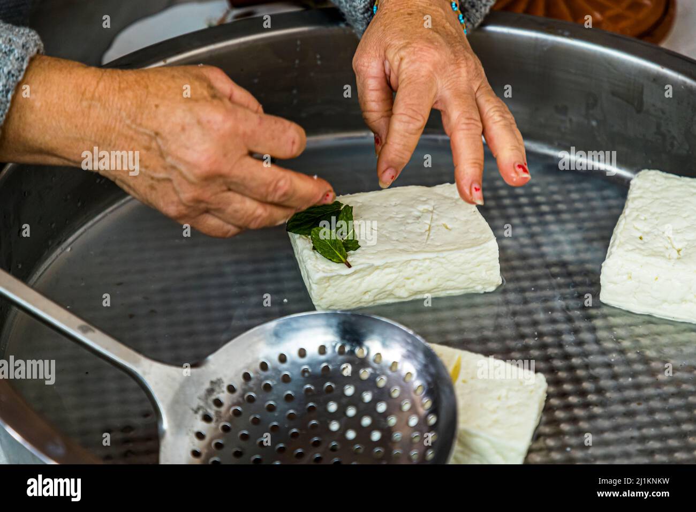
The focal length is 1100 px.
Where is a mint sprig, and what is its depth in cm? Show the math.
Position in the image: (326, 234)
Opposite edges: (298, 212), (357, 248)
Size in pixels = sqrt((357 - 298)**2 + (248 - 212)**2) = 69 px
Actual size ~ 4.1 cm
Depth = focal length * actual size / size in pixels = 1100 * 4.1 / 69 = 65.4 cm
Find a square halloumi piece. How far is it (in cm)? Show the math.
Position in the image: (405, 250)
Opposite edges: (301, 271), (493, 235)
Size in pixels = sqrt((493 - 301)**2 + (271 - 235)**2) = 195 px
Actual size ~ 11.6 cm
Depth = focal length * actual size / size in pixels = 1100 * 11.6 / 195 = 65.4 cm
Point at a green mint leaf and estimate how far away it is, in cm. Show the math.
Position in the image: (312, 218)
Opposite edges: (285, 230), (341, 204)
Size in pixels = sqrt((341 - 285)**2 + (230 - 204)**2) = 62 px
Actual size ~ 3.7 cm
Depth = focal length * actual size / size in pixels = 1100 * 3.7 / 62 = 65.6 cm
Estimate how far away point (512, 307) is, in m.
0.654
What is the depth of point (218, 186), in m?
0.551
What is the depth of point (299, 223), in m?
0.654
